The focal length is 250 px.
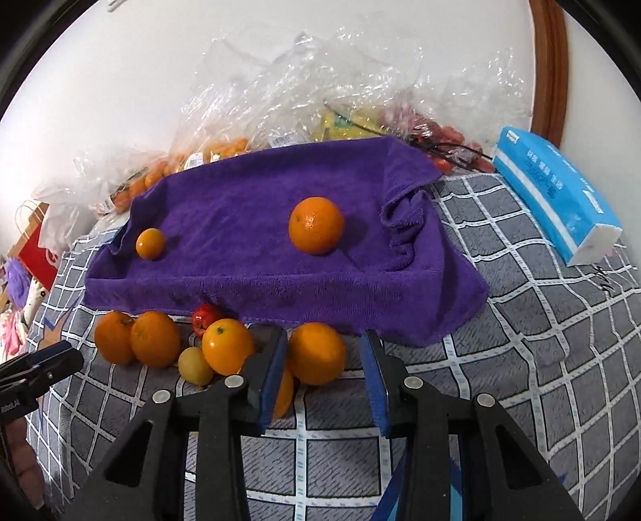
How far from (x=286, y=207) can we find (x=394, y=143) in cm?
13.5

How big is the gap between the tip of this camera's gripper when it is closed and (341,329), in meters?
0.016

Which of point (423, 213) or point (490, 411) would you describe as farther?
point (423, 213)

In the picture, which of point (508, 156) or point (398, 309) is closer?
point (398, 309)

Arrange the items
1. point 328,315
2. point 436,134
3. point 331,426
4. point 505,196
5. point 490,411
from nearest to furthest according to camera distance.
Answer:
point 490,411 → point 331,426 → point 328,315 → point 505,196 → point 436,134

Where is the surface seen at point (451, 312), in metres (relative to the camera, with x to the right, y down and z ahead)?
(0.075, 0.023, 0.131)

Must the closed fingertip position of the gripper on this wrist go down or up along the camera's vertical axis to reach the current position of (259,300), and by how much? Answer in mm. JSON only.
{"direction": "up", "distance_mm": 20}

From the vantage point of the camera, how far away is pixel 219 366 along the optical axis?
12.1cm

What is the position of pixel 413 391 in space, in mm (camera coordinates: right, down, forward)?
(28, 38, 68)

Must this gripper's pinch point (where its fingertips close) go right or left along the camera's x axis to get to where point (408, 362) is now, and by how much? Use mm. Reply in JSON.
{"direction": "right", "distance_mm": 45}

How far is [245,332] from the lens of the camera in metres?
0.128

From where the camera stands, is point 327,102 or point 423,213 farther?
point 327,102

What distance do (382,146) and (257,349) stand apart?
23.7 centimetres

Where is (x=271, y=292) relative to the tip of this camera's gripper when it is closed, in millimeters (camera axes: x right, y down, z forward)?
(-32, -25, 8)

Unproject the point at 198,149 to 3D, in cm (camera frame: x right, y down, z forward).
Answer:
(-20.9, -20.5, 33.3)

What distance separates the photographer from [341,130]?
0.278 metres

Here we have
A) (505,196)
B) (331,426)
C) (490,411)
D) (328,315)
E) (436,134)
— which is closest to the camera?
(490,411)

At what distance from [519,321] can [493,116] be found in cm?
34.3

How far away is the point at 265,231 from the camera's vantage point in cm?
21.7

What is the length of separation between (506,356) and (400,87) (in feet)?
0.965

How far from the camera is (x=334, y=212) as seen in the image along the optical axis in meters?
0.168

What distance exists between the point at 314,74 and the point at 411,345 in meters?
0.332

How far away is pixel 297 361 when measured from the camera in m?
0.114

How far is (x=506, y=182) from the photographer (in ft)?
0.669

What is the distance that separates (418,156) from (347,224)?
10.9cm

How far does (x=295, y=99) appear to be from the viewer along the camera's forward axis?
0.912ft

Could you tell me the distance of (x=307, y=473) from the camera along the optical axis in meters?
0.093
